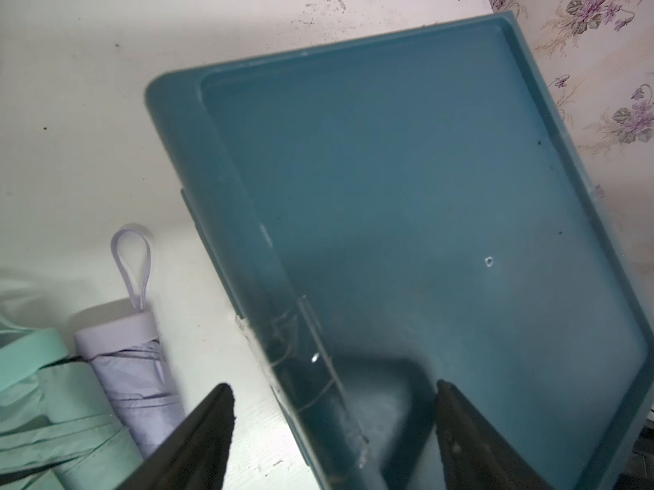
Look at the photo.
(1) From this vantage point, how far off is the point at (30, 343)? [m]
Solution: Approximately 0.196 m.
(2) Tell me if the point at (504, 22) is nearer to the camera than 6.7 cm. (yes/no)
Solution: No.
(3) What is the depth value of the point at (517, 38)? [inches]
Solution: Approximately 5.8 in.
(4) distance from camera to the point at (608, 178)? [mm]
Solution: Approximately 521 mm.
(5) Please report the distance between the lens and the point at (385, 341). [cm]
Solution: Approximately 9.8 cm.
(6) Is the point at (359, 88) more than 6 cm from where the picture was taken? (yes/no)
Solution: Yes.
